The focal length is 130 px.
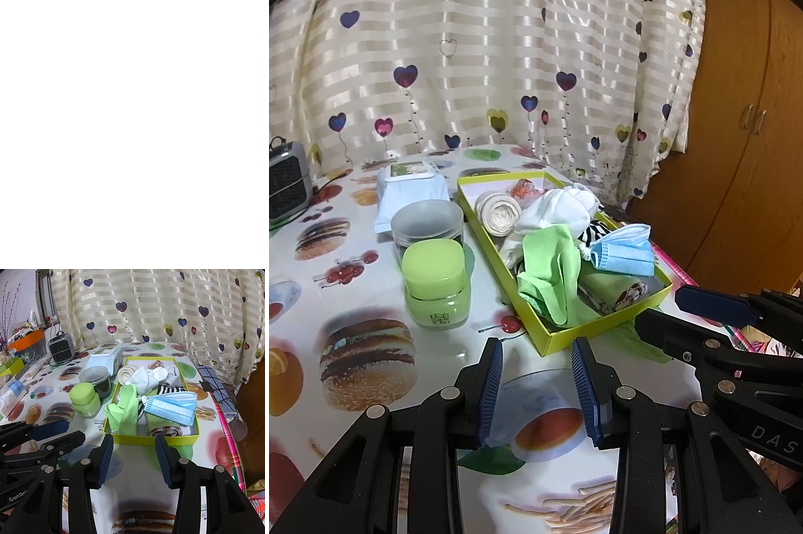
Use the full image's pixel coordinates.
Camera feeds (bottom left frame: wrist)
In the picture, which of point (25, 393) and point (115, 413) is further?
point (25, 393)

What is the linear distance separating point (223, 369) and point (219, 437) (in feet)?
2.285

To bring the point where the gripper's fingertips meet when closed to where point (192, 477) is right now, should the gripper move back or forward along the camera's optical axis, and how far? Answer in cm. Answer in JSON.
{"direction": "back", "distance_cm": 6.9}

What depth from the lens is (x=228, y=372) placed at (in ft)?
2.159

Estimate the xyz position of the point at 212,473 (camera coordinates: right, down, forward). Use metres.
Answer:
(0.054, 0.048, 0.061)

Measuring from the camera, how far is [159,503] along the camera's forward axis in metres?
0.126

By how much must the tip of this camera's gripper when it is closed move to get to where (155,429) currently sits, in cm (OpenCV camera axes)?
(3.1, 0.0, 4.9)

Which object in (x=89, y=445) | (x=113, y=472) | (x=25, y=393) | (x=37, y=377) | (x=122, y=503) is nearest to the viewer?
(x=122, y=503)

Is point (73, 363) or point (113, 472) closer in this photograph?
point (113, 472)

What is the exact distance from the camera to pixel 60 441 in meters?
0.107

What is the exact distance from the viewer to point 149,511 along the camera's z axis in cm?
11.9

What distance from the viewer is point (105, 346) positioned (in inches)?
23.95

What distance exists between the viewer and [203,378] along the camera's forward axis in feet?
1.108

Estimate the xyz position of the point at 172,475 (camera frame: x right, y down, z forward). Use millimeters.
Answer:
(25, 47, 67)

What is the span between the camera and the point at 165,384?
245mm

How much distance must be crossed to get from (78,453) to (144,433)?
0.123 metres

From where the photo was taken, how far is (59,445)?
10.4cm

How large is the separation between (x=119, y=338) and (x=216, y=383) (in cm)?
59.7

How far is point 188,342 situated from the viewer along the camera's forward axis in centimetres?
58.0

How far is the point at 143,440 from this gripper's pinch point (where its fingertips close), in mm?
62

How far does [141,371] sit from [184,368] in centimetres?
25.0

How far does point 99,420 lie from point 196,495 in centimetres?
22.7

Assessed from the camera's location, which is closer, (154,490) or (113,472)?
(154,490)

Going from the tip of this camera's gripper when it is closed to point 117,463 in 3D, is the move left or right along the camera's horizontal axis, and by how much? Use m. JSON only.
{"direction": "left", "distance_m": 0.025}

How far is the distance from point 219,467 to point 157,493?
0.116 meters

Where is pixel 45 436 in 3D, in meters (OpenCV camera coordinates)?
(-0.112, 0.044, 0.129)

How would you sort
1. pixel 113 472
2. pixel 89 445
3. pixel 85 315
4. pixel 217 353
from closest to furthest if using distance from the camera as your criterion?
pixel 113 472, pixel 89 445, pixel 85 315, pixel 217 353
